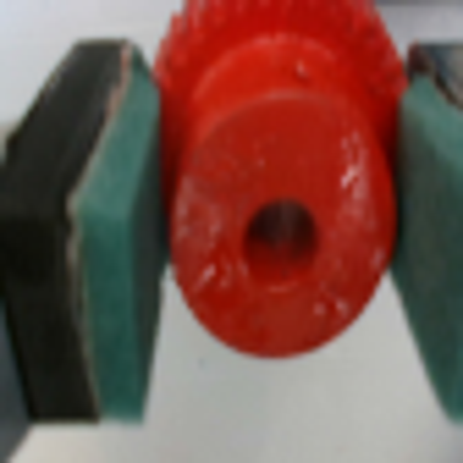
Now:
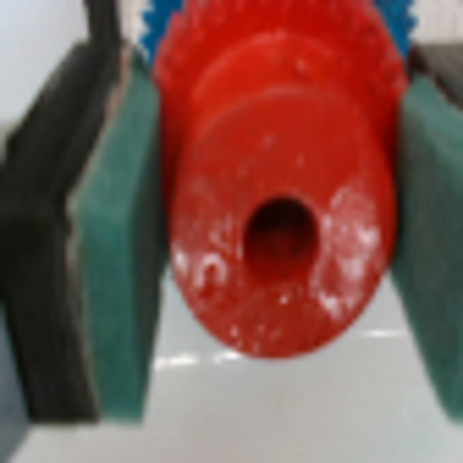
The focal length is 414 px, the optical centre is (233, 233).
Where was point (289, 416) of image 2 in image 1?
[313, 428]
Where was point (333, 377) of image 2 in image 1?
[354, 391]
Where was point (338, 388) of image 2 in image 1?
[359, 400]
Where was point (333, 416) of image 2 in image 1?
[353, 425]
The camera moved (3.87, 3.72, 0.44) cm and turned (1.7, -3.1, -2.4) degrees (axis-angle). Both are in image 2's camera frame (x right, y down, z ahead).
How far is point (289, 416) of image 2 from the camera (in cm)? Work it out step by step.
Match in image 1: (313, 428)
Lens distortion: too large to triangulate
Depth by eye ≈ 37.4 cm
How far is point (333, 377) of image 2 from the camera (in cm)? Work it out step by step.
Match in image 1: (354, 391)
Lens distortion: too large to triangulate
Depth by eye ≈ 36.2 cm
